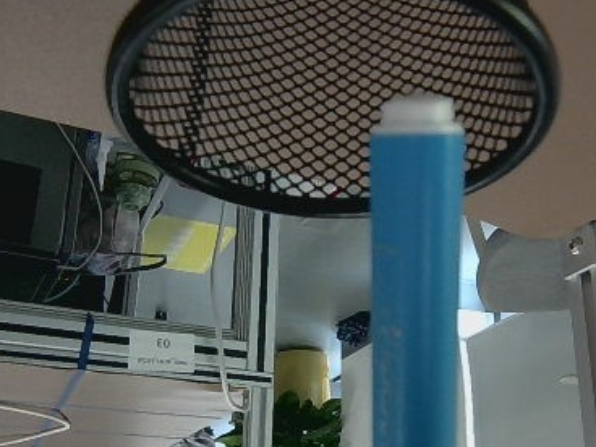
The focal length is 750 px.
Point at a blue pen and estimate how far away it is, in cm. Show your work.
Pixel: (413, 395)
Endpoints: (373, 390), (457, 390)
Span in the image = 457 - 373 = 84 px
Physical span: about 1.2 cm
Depth = focal length * physical span / span in the image = 750 * 1.2 / 84 = 10.7 cm
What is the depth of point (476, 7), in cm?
12.4
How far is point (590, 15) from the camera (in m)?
0.262
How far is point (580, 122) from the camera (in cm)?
32.5
